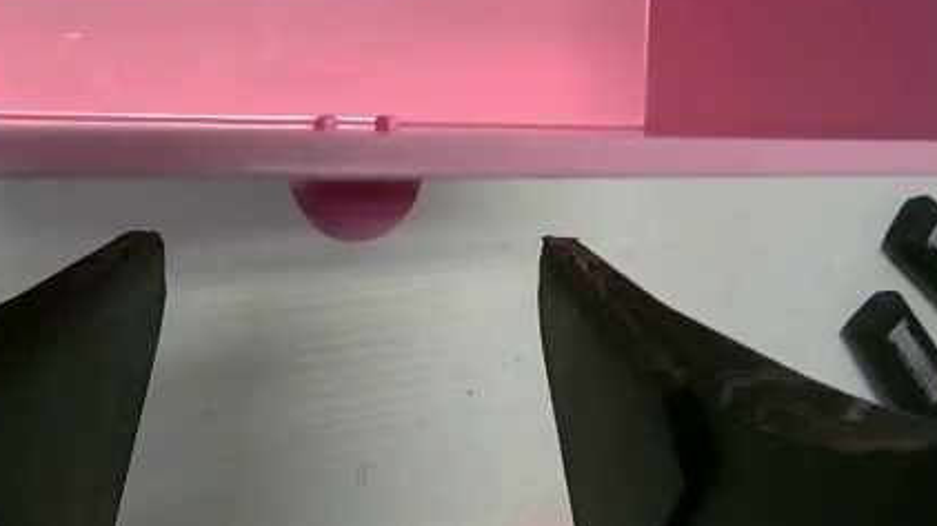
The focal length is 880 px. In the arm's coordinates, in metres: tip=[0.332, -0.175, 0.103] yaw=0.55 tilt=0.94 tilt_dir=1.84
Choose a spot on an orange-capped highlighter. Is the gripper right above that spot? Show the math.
Orange-capped highlighter: at (935, 249)
Spot straight below the gripper: (241, 221)
Error right in the picture: about 0.242 m
Error up in the picture: about -0.016 m
Picture right, in the arm's axes = (cos(yaw), sin(yaw)) = (cos(0.55), sin(0.55)) = (0.853, 0.523)
Picture up, in the arm's axes = (-sin(yaw), cos(yaw)) = (-0.523, 0.853)
Move = error right * picture right + error up * picture up = 0.242 * (0.853, 0.523) + (-0.016) * (-0.523, 0.853) = (0.215, 0.113) m
Target = tip + move = (0.332, -0.175) + (0.215, 0.113) = (0.547, -0.062) m
Length of the move = sqrt(0.215^2 + 0.113^2) = 0.243 m
Lined up (within 0.02 m)? 0.243 >= 0.02, so no
